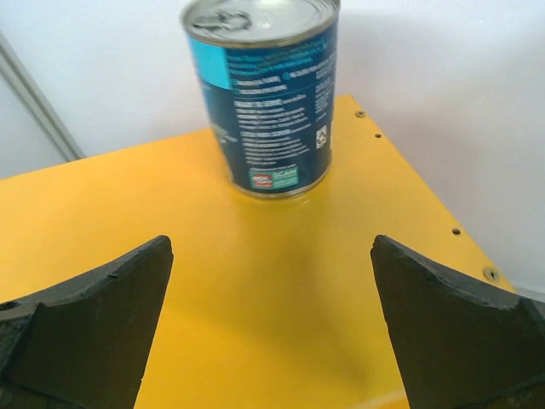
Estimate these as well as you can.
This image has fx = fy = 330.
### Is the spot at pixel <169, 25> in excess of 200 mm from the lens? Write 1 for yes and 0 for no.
1

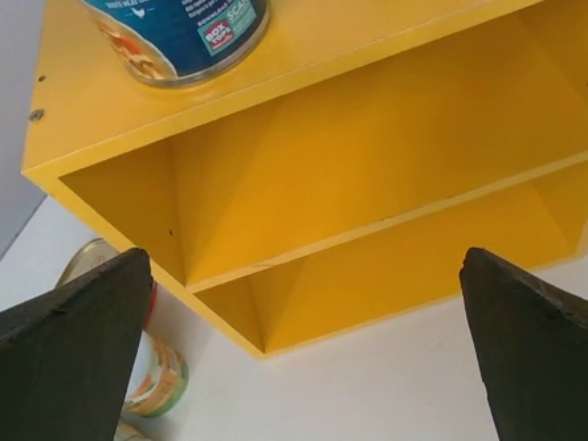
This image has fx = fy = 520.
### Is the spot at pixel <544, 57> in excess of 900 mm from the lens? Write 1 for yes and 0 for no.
0

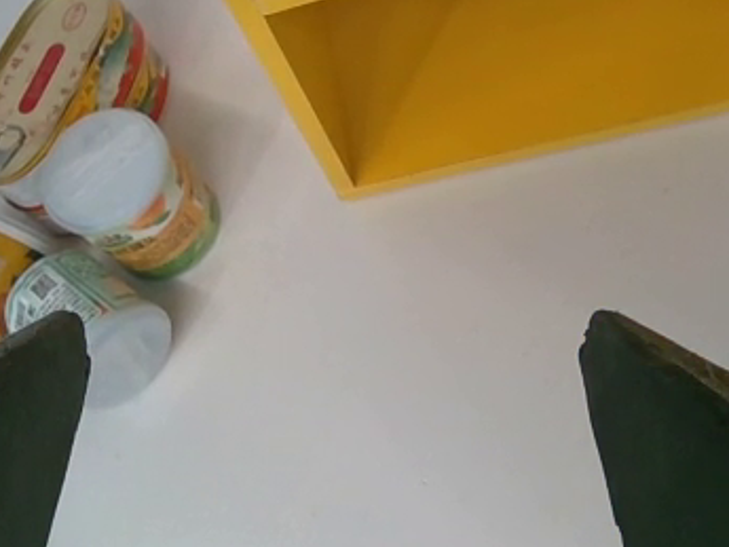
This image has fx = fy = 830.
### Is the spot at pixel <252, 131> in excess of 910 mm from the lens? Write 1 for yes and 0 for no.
0

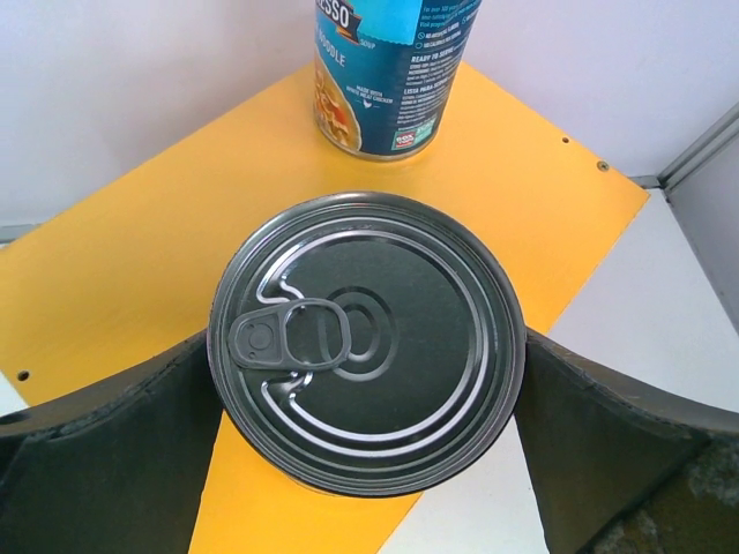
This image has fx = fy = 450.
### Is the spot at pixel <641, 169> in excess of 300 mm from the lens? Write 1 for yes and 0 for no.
1

